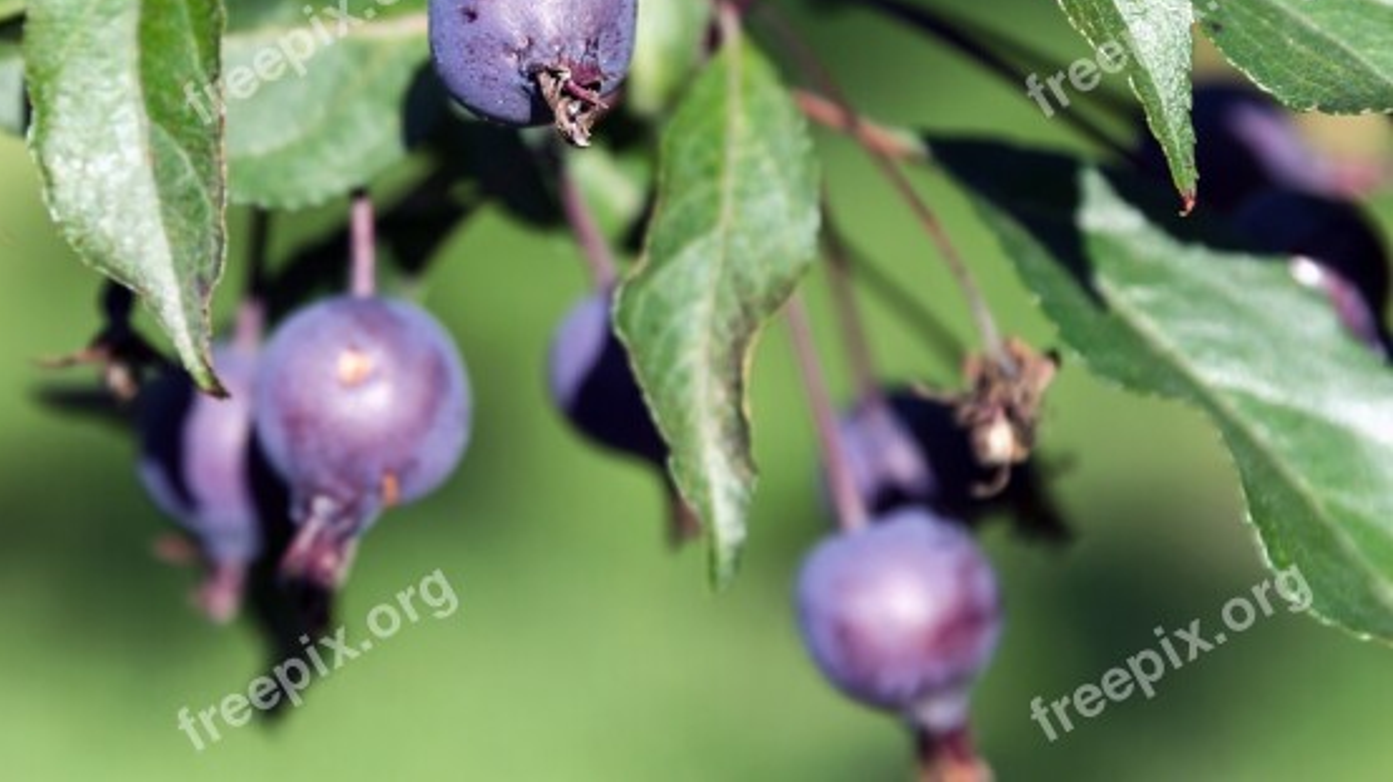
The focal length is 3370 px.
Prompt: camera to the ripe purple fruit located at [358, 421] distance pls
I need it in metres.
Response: 0.246 m, roughly.

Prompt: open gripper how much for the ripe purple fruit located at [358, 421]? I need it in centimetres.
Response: Approximately 1.6 cm.

